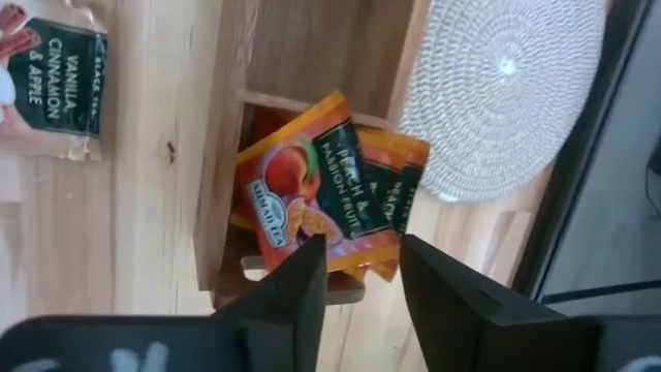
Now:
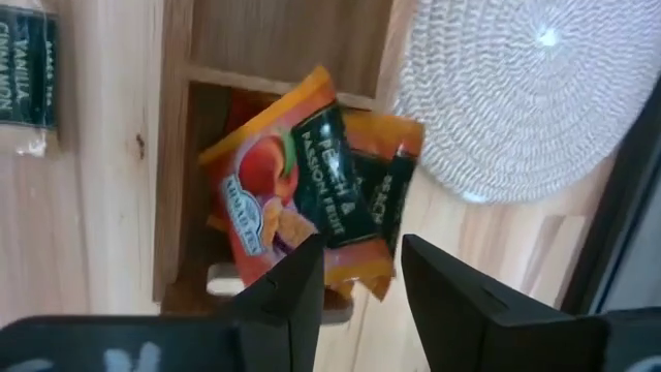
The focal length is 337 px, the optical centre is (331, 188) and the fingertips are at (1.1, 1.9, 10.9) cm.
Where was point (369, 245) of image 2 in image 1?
[381, 235]
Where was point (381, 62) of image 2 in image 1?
[393, 91]
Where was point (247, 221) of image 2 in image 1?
[272, 219]
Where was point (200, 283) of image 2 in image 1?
[239, 272]
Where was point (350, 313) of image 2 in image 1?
[362, 295]
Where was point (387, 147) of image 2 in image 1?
[398, 159]
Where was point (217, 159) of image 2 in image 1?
[244, 165]
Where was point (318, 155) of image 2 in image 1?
[338, 162]
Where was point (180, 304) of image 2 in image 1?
[227, 290]
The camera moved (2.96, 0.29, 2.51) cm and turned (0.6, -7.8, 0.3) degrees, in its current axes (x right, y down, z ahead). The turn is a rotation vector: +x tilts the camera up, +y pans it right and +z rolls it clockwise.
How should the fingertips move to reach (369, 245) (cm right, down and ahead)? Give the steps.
In image 1: (381, 235)
Lens distortion: small
Without the rotation = (381, 235) rotated by (-0.6, 7.8, -0.3) degrees = (430, 240)
Shift in x = 430 - 369 = 61 px
Pixels from centre = 430 - 331 = 99 px
Depth = (focal length · move right - pixels from centre · move ahead) / shift = (337 · 2.96 - 99 · 2.51) / 61 = (997.52 - 248.49) / 61 = 749.03 / 61 = 12.3 cm
Right of the camera = (x - centre x) · depth / focal length = (369 - 331) · 12.3 / 337 = 1.4 cm
Down from the camera = (y - centre y) · depth / focal length = (245 - 188) · 12.3 / 337 = 2.1 cm
Offset = (right, down, depth) - fingertips = (1.4, 2.1, 12.3) - (1.1, 1.9, 10.9) = (0.3, 0.2, 1.4) cm
Is that point where the fingertips would close? maybe
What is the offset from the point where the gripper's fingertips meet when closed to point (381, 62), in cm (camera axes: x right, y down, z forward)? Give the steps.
In image 1: (393, 91)
Lens distortion: small
Without the rotation = (393, 91) rotated by (-0.6, 7.8, -0.3) degrees = (441, 91)
Shift in x = 441 - 381 = 60 px
Pixels from centre = 441 - 331 = 110 px
Depth = (focal length · move right - pixels from centre · move ahead) / shift = (337 · 2.96 - 110 · 2.51) / 60 = (997.52 - 276.1) / 60 = 721.42 / 60 = 12.0 cm
Right of the camera = (x - centre x) · depth / focal length = (381 - 331) · 12.0 / 337 = 1.8 cm
Down from the camera = (y - centre y) · depth / focal length = (62 - 188) · 12.0 / 337 = -4.5 cm
Offset = (right, down, depth) - fingertips = (1.8, -4.5, 12.0) - (1.1, 1.9, 10.9) = (0.7, -6.4, 1.1) cm
Is that point where the fingertips would close? no
